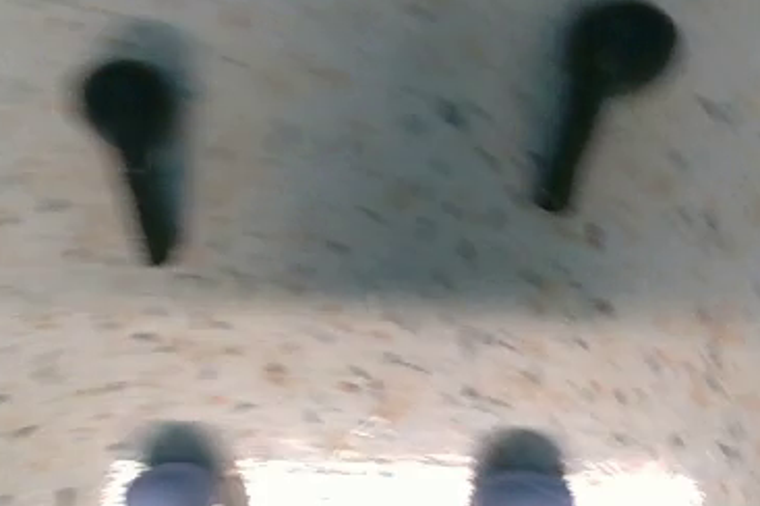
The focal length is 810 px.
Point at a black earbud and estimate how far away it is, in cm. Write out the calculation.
Position in the image: (131, 100)
Edge pixels: (113, 61), (180, 211)
Size in pixels = √((180 - 113)² + (211 - 61)²) = 164 px
Real size ≈ 2.6 cm
Depth = focal length × real size / size in pixels = 810 × 2.6 / 164 = 12.8 cm
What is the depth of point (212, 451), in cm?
14.1
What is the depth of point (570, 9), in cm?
12.1
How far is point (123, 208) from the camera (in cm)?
13.4
